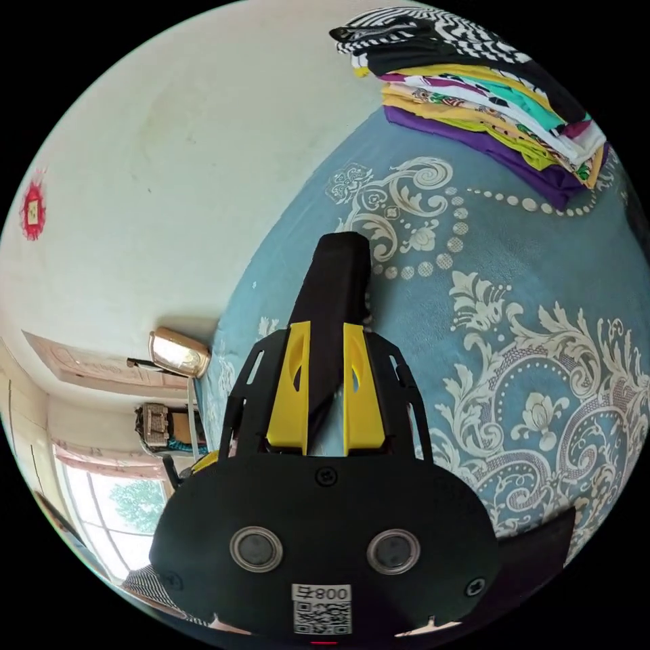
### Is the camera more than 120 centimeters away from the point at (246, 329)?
Nope.

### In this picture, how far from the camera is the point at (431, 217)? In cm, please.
18 centimeters.

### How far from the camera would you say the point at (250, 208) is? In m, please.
0.42 meters.

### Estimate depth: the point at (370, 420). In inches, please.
3 inches.

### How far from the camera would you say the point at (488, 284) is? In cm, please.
13 centimeters.

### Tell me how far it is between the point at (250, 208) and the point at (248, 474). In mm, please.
558 millimeters.

